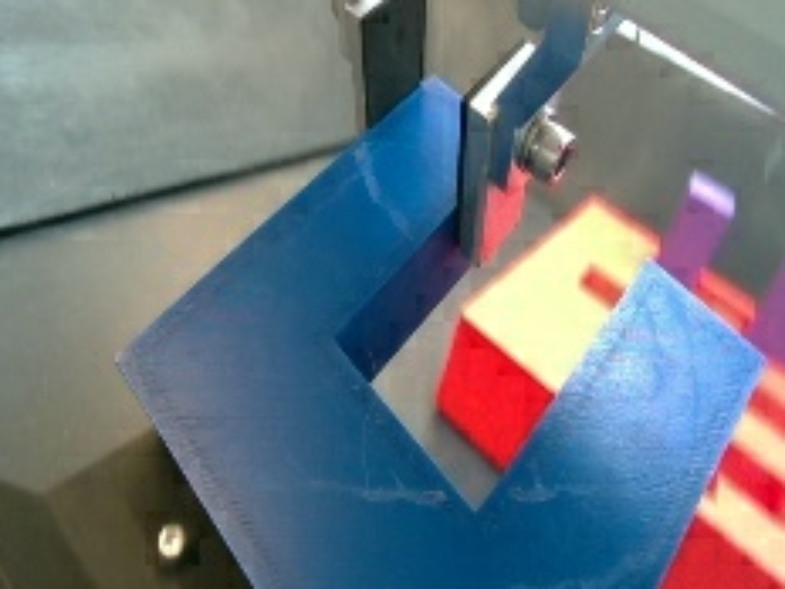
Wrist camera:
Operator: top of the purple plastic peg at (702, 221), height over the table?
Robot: 115 millimetres
